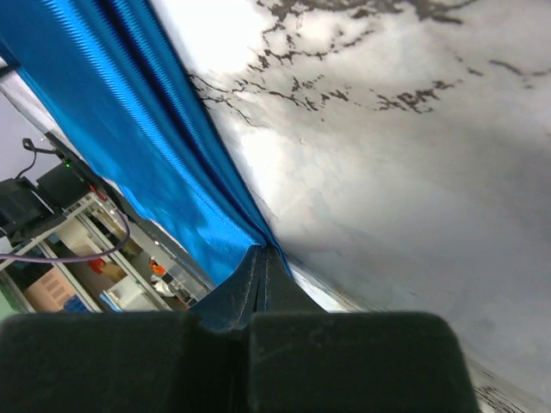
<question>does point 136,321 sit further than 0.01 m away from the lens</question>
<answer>Yes</answer>
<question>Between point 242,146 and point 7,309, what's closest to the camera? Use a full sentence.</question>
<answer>When point 242,146 and point 7,309 are compared by distance to the camera, the closer is point 242,146.</answer>
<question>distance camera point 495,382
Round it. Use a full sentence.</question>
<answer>The z-distance from the camera to point 495,382 is 0.09 m.</answer>
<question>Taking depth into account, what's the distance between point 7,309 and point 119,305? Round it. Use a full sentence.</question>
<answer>Measured point to point, point 7,309 and point 119,305 are 0.80 m apart.</answer>
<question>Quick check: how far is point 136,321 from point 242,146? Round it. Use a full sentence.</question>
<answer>The actual distance between point 136,321 and point 242,146 is close to 0.08 m.</answer>
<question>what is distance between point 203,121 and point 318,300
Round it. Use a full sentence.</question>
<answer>The vector from point 203,121 to point 318,300 has a length of 0.10 m.</answer>
